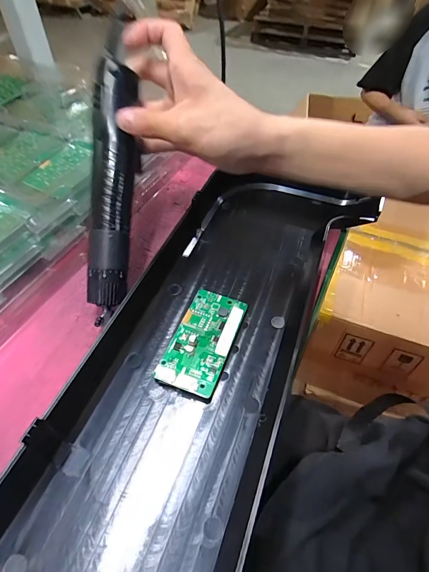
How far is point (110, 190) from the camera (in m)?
0.28
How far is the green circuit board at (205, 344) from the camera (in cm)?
28.7
